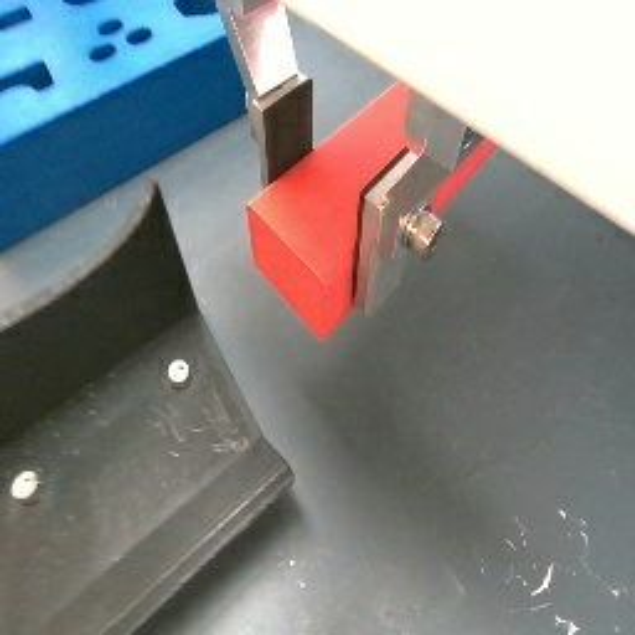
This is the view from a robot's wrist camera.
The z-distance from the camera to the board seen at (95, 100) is 23.9 cm.
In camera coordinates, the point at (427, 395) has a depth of 19.9 cm.
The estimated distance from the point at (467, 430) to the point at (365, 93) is 22.4 cm.
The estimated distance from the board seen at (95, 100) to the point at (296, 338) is 16.9 cm.
